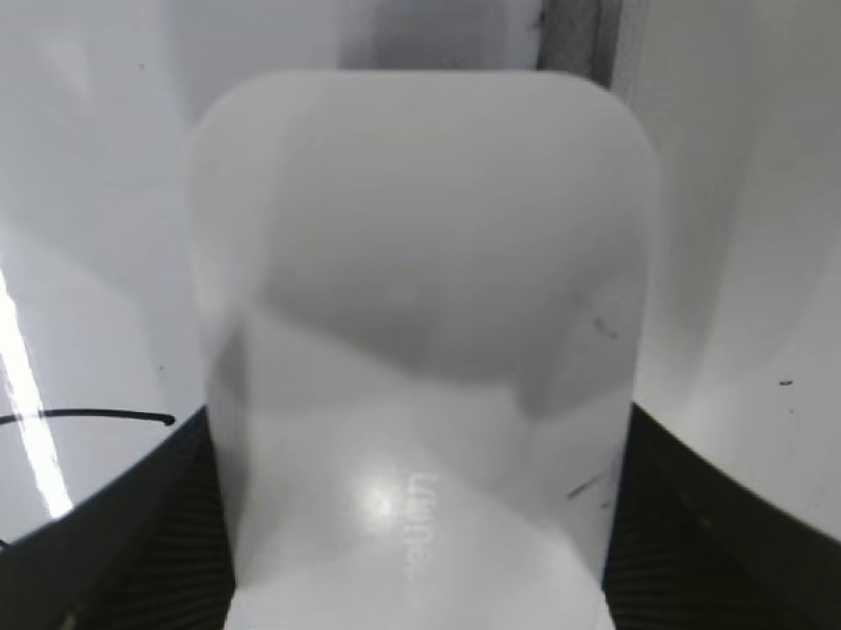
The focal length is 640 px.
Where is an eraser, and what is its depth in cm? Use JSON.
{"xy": [422, 303], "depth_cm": 8.4}
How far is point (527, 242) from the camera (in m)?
0.081
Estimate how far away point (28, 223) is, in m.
0.131
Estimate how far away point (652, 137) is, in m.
0.135
